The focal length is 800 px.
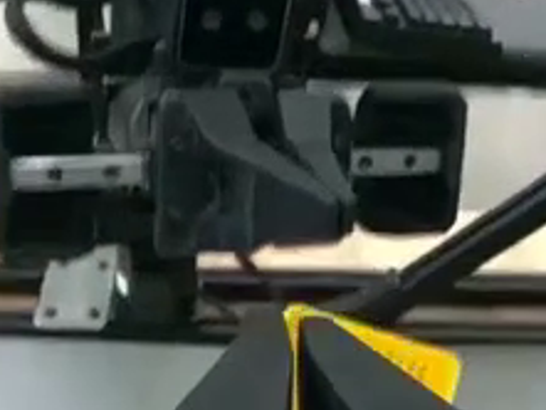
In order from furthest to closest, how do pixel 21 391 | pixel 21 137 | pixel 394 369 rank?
pixel 21 391 → pixel 21 137 → pixel 394 369

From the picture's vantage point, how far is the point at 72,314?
0.549m

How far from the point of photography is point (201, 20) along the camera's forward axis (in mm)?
302

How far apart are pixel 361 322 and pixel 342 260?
0.248 feet

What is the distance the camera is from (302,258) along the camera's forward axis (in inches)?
24.32

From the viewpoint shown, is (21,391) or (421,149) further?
(21,391)

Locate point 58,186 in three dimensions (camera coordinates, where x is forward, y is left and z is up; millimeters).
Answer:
(290, 79, 7)

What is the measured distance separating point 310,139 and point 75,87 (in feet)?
0.318

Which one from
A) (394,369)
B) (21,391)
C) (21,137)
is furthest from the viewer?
(21,391)

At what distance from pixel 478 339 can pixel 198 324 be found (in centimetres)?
20.0

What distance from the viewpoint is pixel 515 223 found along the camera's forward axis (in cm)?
50.8

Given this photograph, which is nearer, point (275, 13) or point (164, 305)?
point (275, 13)

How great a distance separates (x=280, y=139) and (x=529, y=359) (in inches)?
15.06

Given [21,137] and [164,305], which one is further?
[164,305]

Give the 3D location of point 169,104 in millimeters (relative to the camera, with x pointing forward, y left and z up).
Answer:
(269, 35, 34)

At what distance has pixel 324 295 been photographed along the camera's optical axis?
1.912 ft

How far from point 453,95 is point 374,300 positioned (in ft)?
0.758

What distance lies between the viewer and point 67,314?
550 millimetres

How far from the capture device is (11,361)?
528 millimetres

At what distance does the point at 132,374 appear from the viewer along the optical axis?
52.8cm

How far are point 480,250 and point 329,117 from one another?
278 millimetres

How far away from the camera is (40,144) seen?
291 millimetres

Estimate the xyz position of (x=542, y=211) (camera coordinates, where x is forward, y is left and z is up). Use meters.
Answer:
(0.503, -0.165, -0.004)
